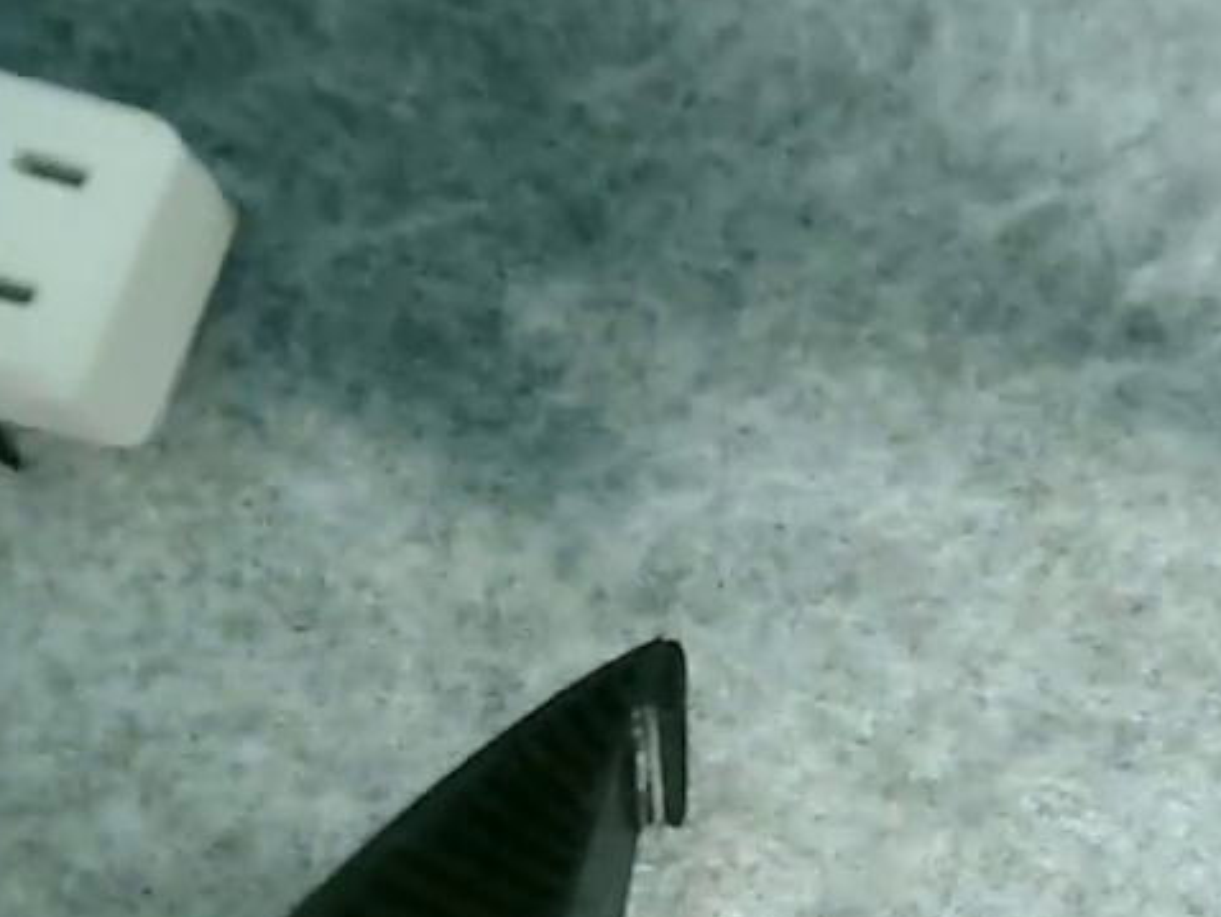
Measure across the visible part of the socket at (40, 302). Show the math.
Actual span: about 3.0 cm
Endpoints: (7, 421), (98, 97)
Apparent span = sqrt((98 - 7)^2 + (421 - 97)^2) = 337 px
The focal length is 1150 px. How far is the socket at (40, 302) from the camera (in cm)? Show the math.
Depth = focal length * actual span / apparent span = 1150 * 3.0 / 337 = 10.2 cm
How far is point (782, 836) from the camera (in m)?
0.15
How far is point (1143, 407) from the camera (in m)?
0.13
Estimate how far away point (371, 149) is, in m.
0.12
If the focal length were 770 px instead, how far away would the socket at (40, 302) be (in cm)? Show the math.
Depth = focal length * actual span / apparent span = 770 * 3.0 / 337 = 6.9 cm
